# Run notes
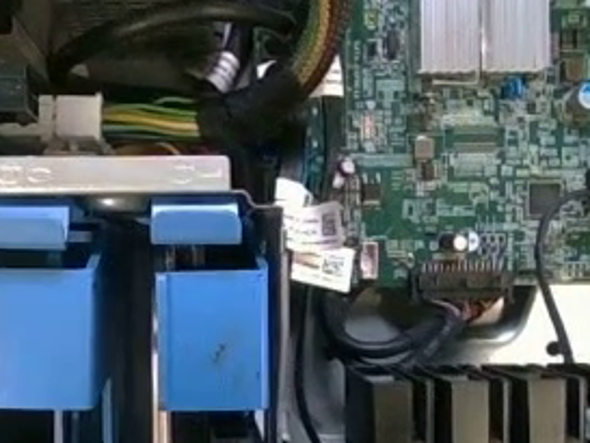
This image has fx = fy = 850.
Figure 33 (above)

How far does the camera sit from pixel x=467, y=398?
Around 22.9 centimeters.
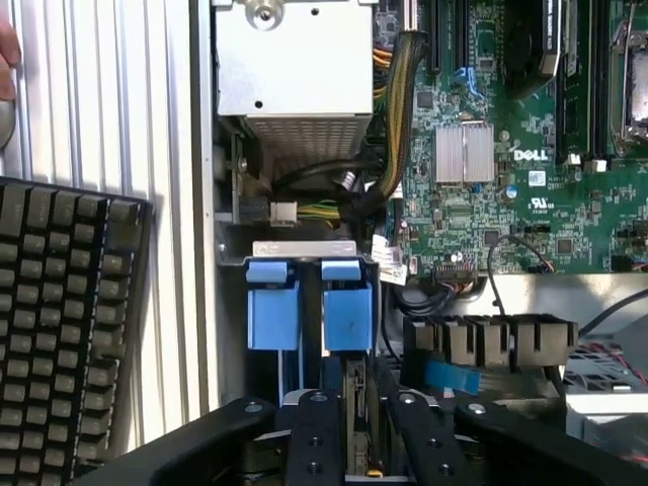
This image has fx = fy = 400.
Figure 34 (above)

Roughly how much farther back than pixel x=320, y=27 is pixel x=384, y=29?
It's 14.4 centimeters farther away.
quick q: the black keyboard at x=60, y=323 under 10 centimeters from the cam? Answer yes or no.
no
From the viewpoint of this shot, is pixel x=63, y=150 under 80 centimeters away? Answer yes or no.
yes
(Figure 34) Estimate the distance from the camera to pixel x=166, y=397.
Approximately 34.1 centimeters.
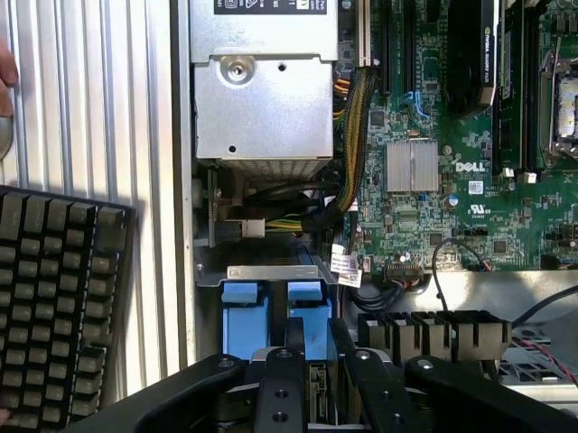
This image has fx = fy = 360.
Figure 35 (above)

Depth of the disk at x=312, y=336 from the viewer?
Somewhere near 17.5 centimeters.
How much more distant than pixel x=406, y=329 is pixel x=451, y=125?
Roughly 6.9 centimeters.
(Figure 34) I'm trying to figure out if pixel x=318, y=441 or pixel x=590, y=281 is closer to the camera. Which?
Closer: pixel x=318, y=441
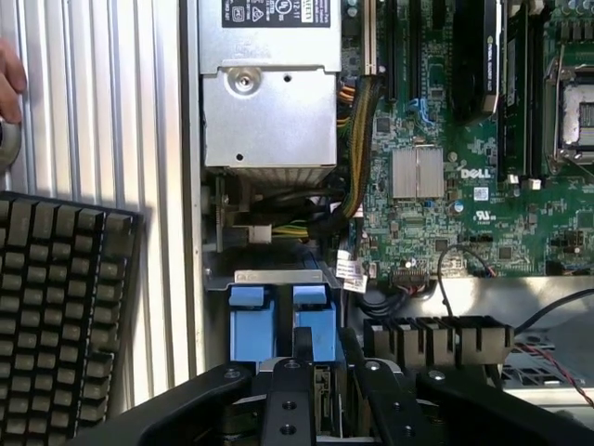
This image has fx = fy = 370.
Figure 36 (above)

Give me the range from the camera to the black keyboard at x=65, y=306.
Close to 31.2 centimeters.
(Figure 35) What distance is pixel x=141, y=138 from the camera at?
That's 33.0 centimeters.
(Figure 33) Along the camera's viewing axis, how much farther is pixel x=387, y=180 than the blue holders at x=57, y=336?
About 15.1 centimeters.
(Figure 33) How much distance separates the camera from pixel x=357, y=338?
Maybe 30.5 centimeters.
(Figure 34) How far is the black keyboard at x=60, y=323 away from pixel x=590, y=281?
I get 42.4 centimeters.
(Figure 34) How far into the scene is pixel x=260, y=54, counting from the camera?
Looks like 15.9 centimeters.
